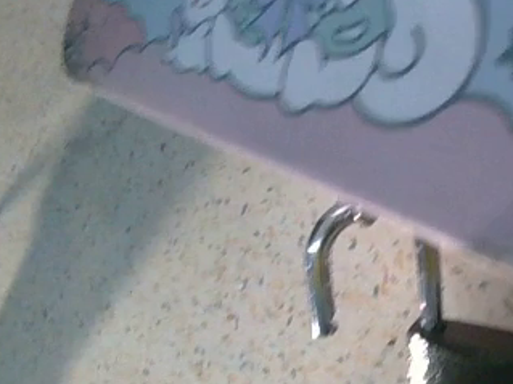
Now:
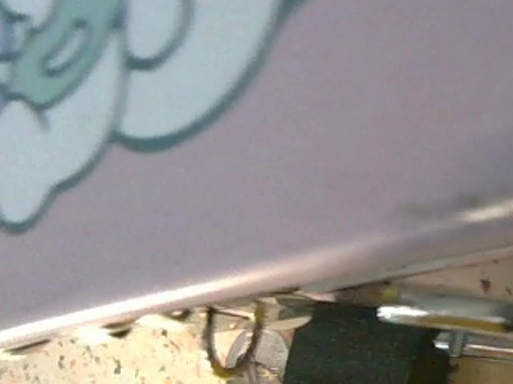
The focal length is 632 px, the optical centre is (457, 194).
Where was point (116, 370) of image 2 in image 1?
[351, 246]
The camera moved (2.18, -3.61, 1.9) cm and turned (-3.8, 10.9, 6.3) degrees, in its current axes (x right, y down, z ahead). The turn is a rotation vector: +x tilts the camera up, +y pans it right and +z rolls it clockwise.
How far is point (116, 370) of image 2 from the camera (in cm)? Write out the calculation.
Match in image 1: (351, 246)
Lens distortion: small
Without the rotation = (351, 246) rotated by (3.8, -10.9, -6.3) degrees = (227, 224)
Shift in y = 224 - 370 = -146 px
Pixels from centre = 224 - 194 = 30 px
Depth = (focal length × move down - pixels from centre × move ahead) / shift = (632 × (-3.61) - 30 × 1.9) / (-146) = (-2281.52 - 57) / (-146) = -2338.52 / (-146) = 16.0 cm
